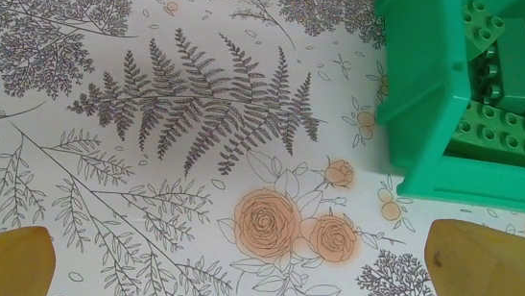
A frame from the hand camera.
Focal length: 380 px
[request] If the robot turns its camera a little to the left, does the green lego at (485, 28) move toward the middle of the view?
Options: yes | no
[reply] no
[request] Reading the image from its top edge downward, does the green lego at (485, 28) come before the green brick at (504, 75)?
Options: no | yes
[reply] yes
